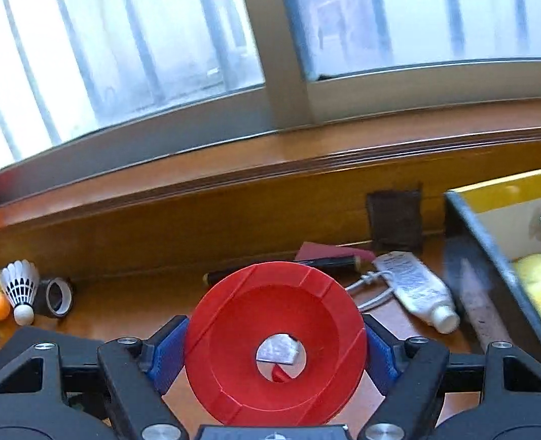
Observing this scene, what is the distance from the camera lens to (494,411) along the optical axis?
5.4cm

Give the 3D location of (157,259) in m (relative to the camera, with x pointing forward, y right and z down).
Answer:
(0.408, -0.126, 0.043)

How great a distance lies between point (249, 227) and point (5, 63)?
598 millimetres

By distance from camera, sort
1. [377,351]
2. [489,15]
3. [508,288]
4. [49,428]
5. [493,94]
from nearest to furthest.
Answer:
[49,428], [377,351], [508,288], [493,94], [489,15]

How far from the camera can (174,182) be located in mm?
376

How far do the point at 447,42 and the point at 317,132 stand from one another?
0.930 feet

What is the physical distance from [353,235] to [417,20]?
347mm

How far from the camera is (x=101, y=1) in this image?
0.488 meters

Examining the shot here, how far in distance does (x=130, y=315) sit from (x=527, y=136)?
0.436 m

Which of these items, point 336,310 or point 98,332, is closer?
point 336,310

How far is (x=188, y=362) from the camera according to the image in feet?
0.373

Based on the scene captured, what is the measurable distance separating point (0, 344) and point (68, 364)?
0.428m

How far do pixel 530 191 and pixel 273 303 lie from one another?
0.232m

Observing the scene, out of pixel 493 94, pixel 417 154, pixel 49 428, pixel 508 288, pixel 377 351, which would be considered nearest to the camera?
pixel 49 428

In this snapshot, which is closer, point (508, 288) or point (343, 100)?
point (508, 288)

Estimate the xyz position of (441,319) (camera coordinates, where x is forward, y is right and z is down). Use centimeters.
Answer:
(24.5, 12.2, 7.1)

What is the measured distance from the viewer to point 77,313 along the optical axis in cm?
38.8

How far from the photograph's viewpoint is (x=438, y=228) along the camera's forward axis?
0.345m

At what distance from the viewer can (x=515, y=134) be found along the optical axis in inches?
11.89

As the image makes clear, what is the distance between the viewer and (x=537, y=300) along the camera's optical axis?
0.190m

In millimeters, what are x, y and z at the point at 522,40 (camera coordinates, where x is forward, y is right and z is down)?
(446, 390, -285)

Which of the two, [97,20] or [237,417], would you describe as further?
[97,20]

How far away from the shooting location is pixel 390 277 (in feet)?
1.040
